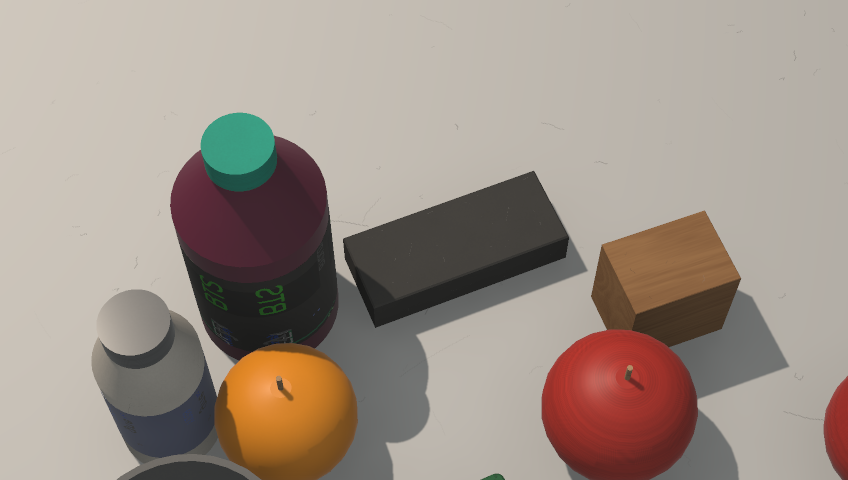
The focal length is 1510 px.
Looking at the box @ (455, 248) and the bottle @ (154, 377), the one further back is the box.
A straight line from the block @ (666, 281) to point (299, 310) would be 166 mm long.
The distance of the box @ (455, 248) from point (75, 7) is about 264 mm.
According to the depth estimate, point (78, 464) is 695 mm from the camera.
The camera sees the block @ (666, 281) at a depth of 681 mm.
